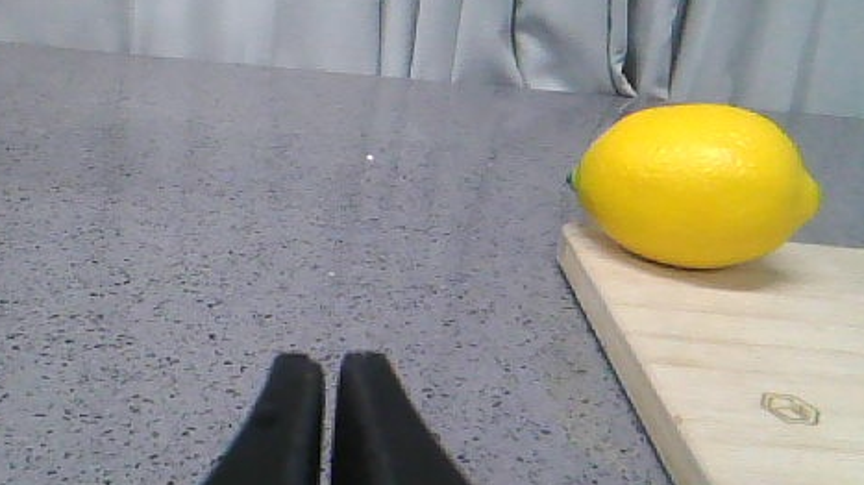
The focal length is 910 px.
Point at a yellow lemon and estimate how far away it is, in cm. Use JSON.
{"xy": [696, 184], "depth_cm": 33.9}
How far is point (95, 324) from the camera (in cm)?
32.3
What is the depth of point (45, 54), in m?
0.671
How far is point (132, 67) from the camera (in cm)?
66.2
